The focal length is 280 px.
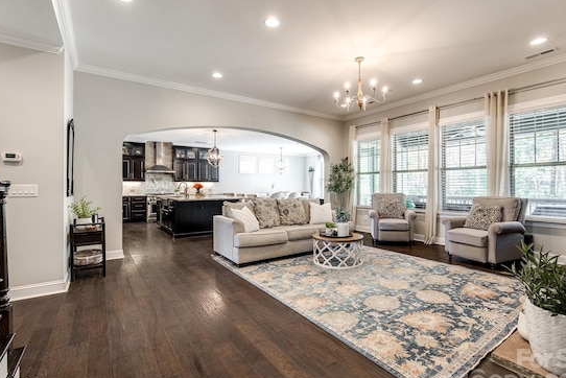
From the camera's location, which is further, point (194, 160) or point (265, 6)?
point (194, 160)

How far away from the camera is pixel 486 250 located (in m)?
3.87

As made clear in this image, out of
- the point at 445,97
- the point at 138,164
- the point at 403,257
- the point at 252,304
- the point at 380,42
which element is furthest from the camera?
the point at 138,164

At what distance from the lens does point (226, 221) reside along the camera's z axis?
4.33 meters

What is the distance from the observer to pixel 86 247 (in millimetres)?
4285

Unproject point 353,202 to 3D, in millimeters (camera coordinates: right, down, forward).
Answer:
(1835, 337, 7271)

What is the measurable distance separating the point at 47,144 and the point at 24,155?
0.22 metres

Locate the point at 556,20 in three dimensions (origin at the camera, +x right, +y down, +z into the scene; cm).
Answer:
(308, -190, 308)

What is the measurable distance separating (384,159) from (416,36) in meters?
3.28

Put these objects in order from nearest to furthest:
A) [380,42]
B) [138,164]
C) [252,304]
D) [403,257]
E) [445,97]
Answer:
[252,304], [380,42], [403,257], [445,97], [138,164]

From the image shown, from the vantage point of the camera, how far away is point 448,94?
5.35 meters

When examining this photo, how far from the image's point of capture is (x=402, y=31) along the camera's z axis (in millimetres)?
3321

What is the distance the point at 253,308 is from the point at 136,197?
831 cm

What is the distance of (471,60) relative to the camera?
4.11 m

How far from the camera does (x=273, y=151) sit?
1246 cm

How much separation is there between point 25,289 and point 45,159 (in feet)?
4.55

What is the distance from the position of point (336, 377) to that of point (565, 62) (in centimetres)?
529

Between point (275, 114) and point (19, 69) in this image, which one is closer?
point (19, 69)

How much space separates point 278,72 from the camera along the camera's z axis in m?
4.53

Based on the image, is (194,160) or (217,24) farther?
(194,160)

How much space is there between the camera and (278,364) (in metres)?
1.86

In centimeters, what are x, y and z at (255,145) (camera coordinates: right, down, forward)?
(-105, -166, 1086)

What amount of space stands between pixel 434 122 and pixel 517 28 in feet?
7.62
